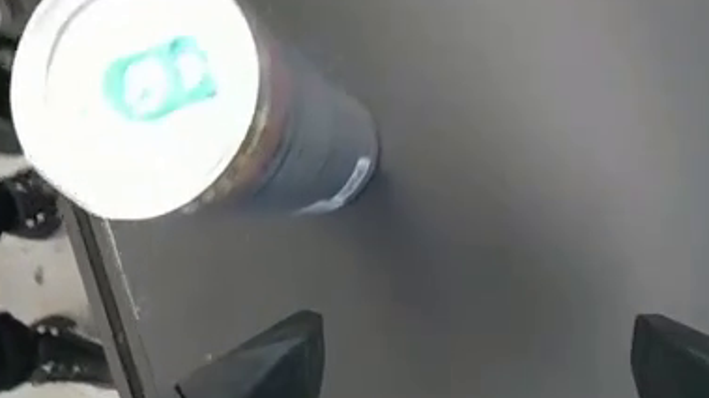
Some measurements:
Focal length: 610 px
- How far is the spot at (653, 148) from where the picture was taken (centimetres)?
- 23.2 cm
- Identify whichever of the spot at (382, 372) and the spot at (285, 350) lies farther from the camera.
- The spot at (382, 372)
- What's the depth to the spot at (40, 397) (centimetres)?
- 115.5 cm
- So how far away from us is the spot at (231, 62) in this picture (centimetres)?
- 13.0 cm
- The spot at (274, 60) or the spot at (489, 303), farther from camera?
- The spot at (489, 303)
